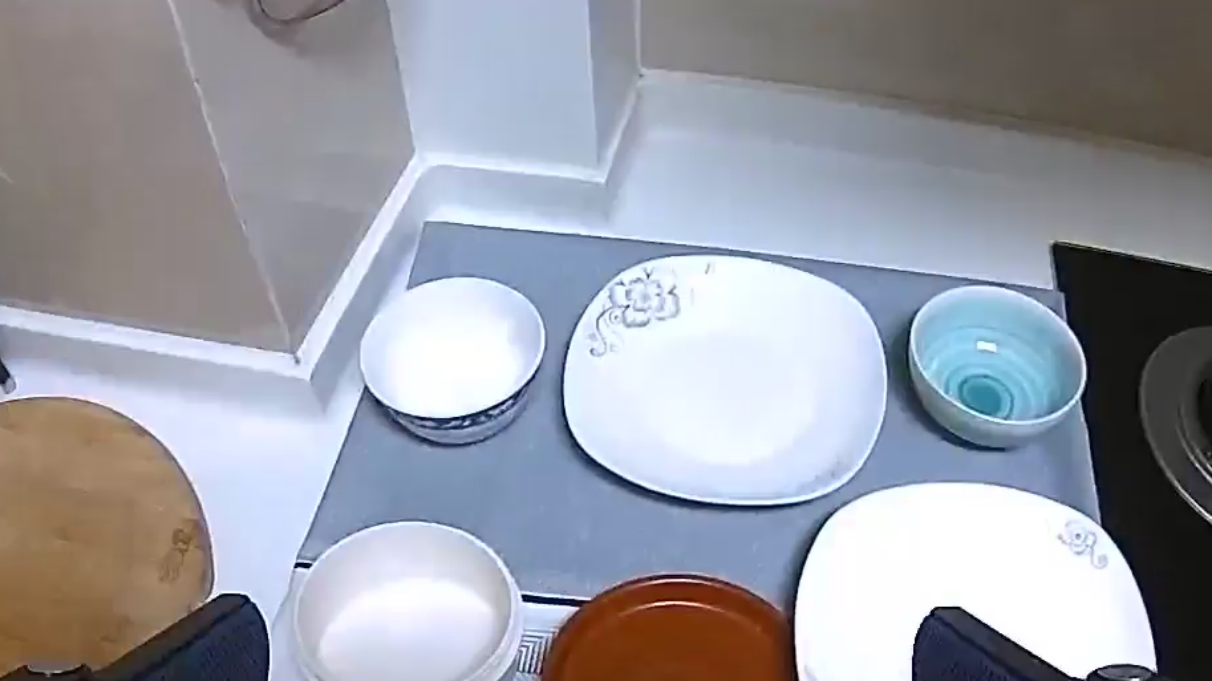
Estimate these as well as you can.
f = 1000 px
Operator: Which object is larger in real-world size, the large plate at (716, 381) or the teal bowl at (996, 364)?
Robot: The large plate.
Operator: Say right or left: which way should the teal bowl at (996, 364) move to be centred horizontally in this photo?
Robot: Left.
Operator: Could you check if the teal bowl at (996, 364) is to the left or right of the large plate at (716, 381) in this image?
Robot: Right.
